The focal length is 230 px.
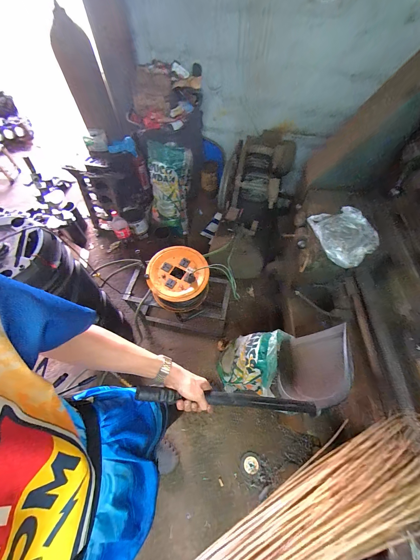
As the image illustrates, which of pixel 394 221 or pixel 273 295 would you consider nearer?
pixel 394 221

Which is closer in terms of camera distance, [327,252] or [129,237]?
[327,252]

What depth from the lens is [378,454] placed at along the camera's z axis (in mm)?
369

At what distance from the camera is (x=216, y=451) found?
1.15 m

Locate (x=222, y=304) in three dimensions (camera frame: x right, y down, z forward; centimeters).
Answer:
(6.4, 12.2, 115.9)

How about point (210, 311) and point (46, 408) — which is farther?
point (210, 311)

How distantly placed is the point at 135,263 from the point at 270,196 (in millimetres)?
776

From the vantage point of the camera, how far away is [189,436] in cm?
117.7

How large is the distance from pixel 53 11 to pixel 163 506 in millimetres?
2400

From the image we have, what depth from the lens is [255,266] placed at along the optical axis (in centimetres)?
132.2

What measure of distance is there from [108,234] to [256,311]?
47.63 inches

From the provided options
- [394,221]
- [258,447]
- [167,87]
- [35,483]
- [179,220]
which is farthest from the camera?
[179,220]

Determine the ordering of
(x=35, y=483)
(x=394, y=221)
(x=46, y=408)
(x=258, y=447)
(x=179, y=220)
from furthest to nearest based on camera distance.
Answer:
(x=179, y=220) > (x=258, y=447) > (x=394, y=221) > (x=46, y=408) > (x=35, y=483)

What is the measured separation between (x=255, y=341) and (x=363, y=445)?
22.89 inches

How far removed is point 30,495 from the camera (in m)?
0.23

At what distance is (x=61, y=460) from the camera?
25.2 centimetres

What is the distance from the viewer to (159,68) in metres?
1.19

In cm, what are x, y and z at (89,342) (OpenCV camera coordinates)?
(-21.6, 11.2, 41.7)

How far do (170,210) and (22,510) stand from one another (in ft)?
5.00

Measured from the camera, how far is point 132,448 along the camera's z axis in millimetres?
415

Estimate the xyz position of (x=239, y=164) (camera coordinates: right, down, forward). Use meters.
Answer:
(0.148, -0.589, 1.181)

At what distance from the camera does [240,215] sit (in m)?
1.18

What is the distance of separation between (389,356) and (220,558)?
30.05 inches
